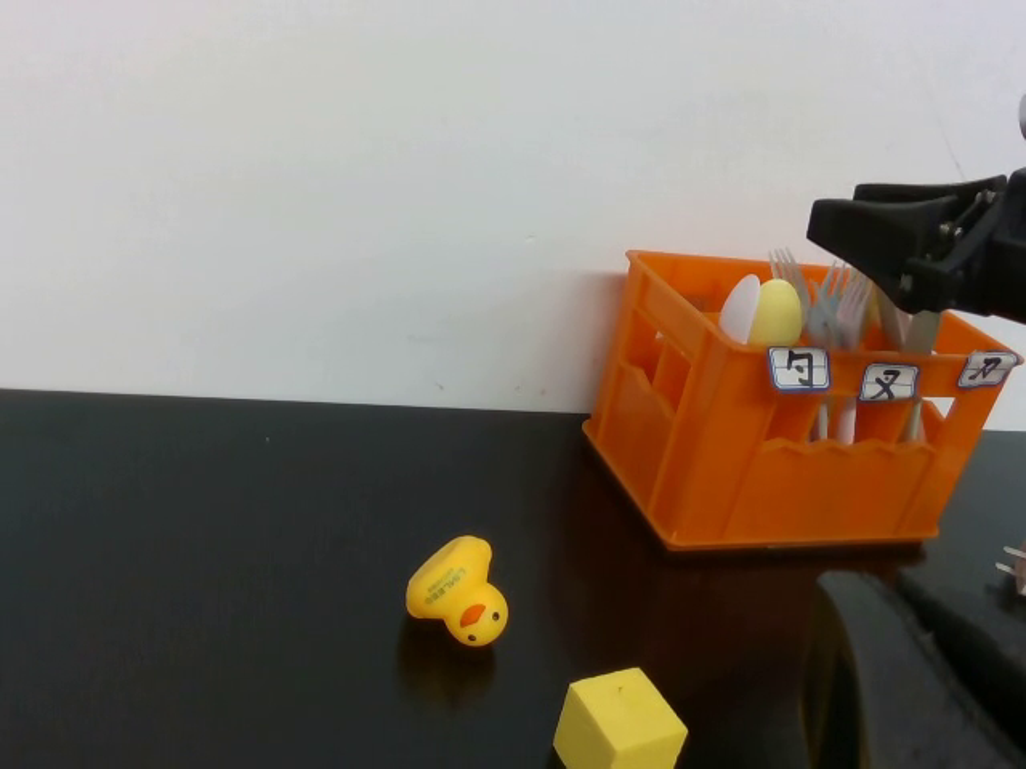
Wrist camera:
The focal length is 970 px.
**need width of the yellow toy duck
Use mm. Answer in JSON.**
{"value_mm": 46}

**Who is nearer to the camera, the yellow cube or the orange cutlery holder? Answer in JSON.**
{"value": "yellow cube"}

